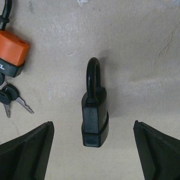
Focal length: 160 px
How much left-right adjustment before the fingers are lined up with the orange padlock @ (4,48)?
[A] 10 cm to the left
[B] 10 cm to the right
A
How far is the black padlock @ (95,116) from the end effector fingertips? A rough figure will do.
1 cm.
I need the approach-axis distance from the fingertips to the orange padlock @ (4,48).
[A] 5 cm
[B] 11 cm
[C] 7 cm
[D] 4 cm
C
